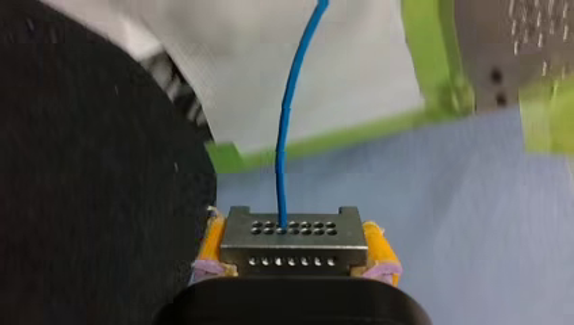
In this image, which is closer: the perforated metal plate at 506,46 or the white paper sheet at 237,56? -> The perforated metal plate
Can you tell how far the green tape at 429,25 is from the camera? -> Approximately 382 mm
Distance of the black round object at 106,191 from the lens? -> Approximately 397 mm
